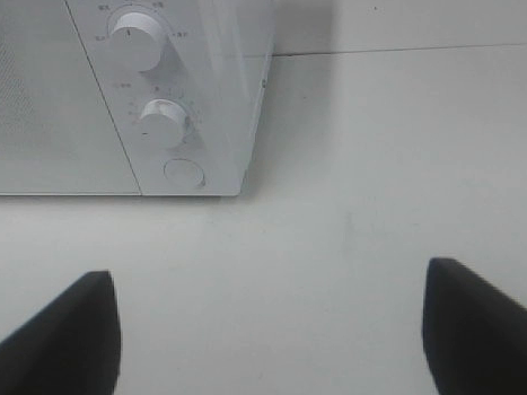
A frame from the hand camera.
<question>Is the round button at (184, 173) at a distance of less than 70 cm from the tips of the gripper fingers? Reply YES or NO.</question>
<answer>YES</answer>
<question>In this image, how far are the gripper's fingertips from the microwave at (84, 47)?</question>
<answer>33.8 cm</answer>
